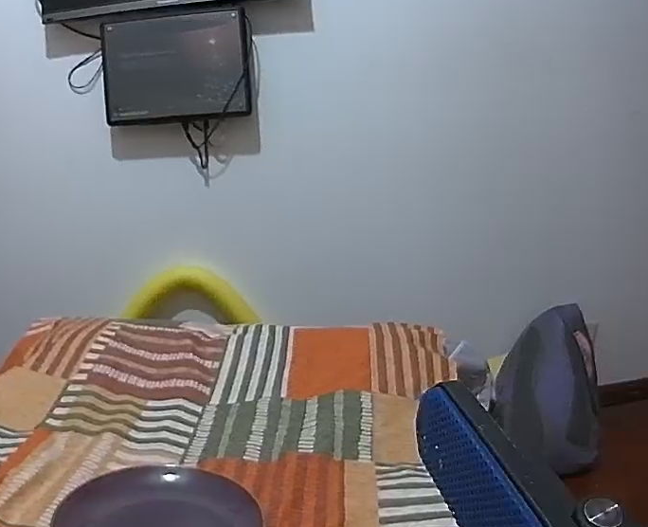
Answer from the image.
What is the distance between the camera and the spot at (109, 501)? In meters, please.
Answer:
0.51
Can you tell me which is farther away, the spot at (240, 136) or the spot at (470, 419)?
Answer:
spot at (240, 136)
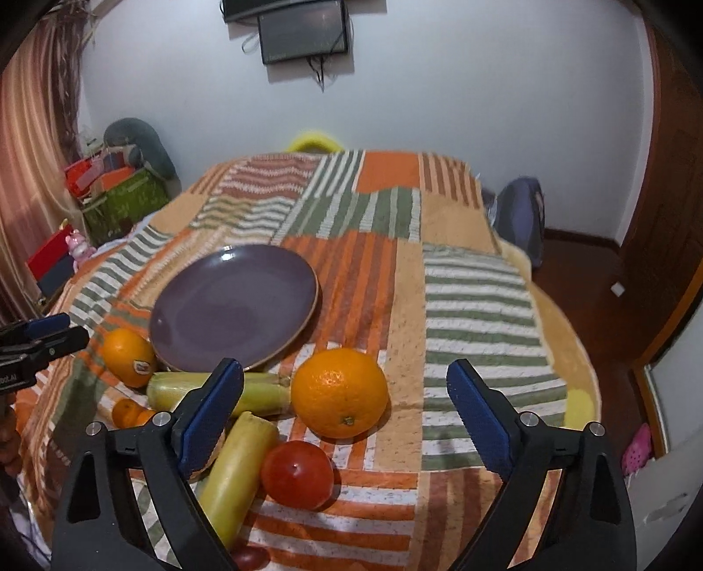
What is the distance between the camera and the spot at (490, 121)? In meters, please.
Answer:
0.97
Can you tell me which is farther away, the spot at (413, 433) or the spot at (319, 213)?
Answer:
spot at (319, 213)
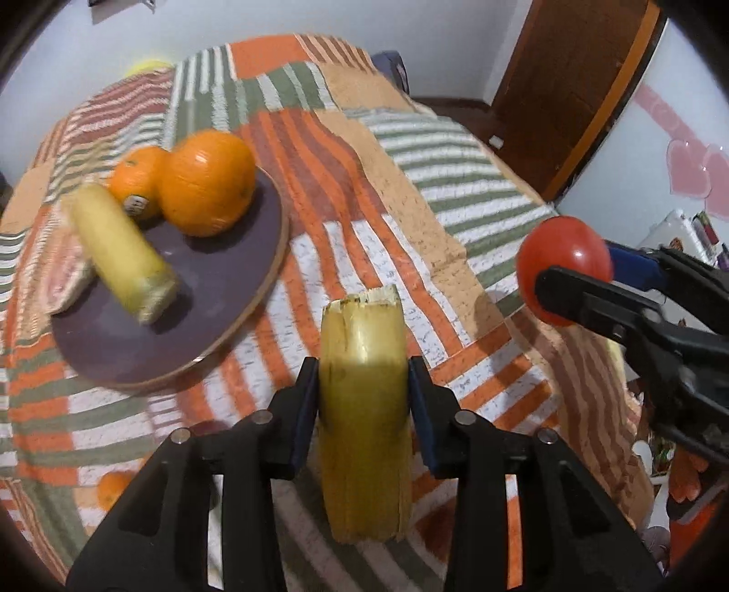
What is the distance between the camera and the spot at (432, 424)? In meters, please.
Answer:
0.08
Can you tell me which is farther away, the spot at (445, 301) or the spot at (558, 228)?
Answer:
spot at (445, 301)
